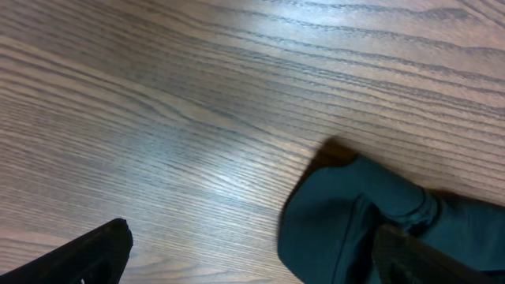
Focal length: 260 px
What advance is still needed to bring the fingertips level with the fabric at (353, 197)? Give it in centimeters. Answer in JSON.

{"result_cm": 11}

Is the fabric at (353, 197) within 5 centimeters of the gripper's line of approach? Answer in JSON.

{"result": false}

